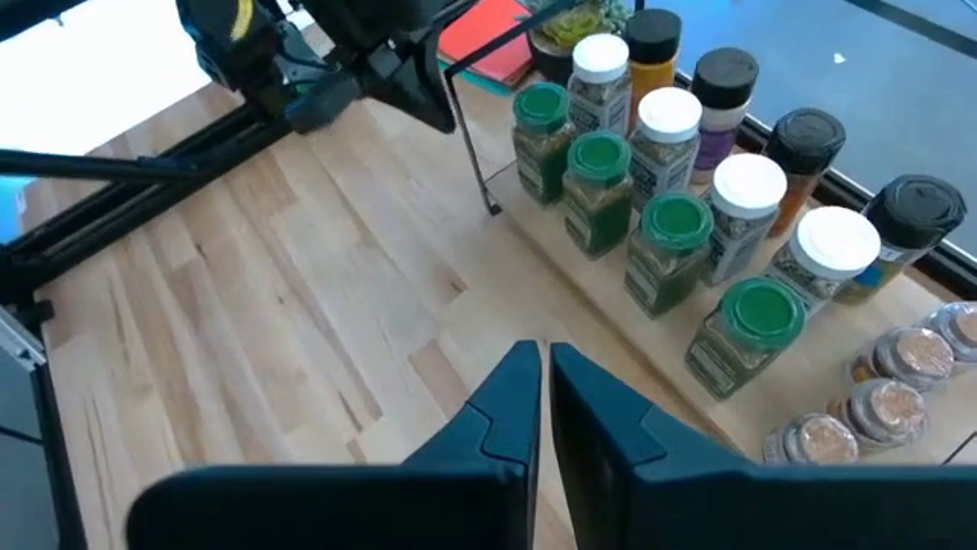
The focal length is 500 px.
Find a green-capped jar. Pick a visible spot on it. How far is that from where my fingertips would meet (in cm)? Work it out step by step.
Where the fingertips would meet: pixel (545, 360), depth ≈ 10.9 cm
Green-capped jar: pixel (751, 327), depth ≈ 28.0 cm
Ahead = object depth − fingertip depth = 28.0 − 10.9 = 17.1 cm
Right of the fingertips ≈ 13.4 cm
Down from the fingertips ≈ 1.1 cm
Distance = √(ahead² + right² + down²) = √(17.1² + 13.4² + 1.1²) = 21.8 cm
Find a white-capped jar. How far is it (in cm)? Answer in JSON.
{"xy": [748, 190], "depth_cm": 31.8}
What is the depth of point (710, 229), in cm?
31.4
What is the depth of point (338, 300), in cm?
50.9
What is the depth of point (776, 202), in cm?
31.1
